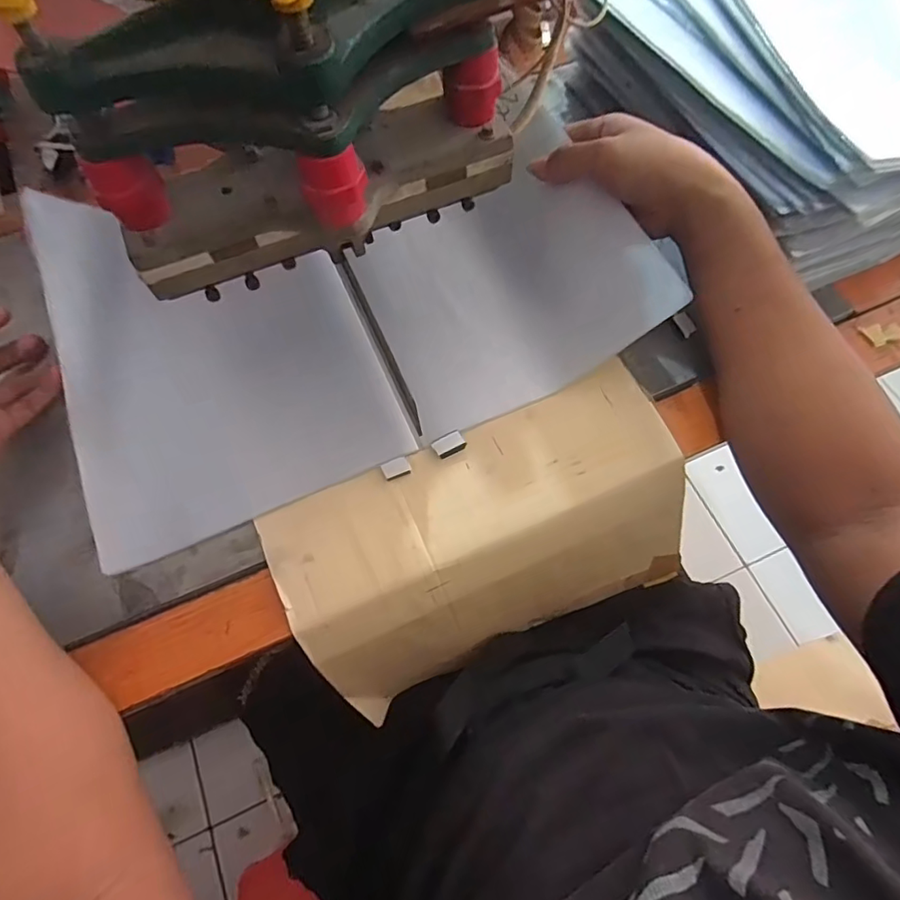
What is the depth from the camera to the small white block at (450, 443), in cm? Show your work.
Opposite edges: (434, 452), (464, 437)
Real size across the view: about 2.5 cm
Size in pixels = sqrt((464 - 434)^2 + (452 - 437)^2) = 34 px
Focal length: about 520 px
Distance from the camera = focal length * real size / size in pixels = 520 * 2.5 / 34 = 38.2 cm
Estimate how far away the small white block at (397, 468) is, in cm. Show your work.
Opposite edges: (382, 474), (409, 463)
Real size across the view: about 2.2 cm
Size in pixels = sqrt((409 - 382)^2 + (474 - 463)^2) = 29 px
Distance from the camera = focal length * real size / size in pixels = 520 * 2.2 / 29 = 39.4 cm
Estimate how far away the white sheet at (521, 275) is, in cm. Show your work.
Opposite edges: (422, 435), (670, 242)
Real size across the view: about 25.1 cm
Size in pixels = sqrt((670 - 422)^2 + (435 - 242)^2) = 314 px
Distance from the camera = focal length * real size / size in pixels = 520 * 25.1 / 314 = 41.6 cm
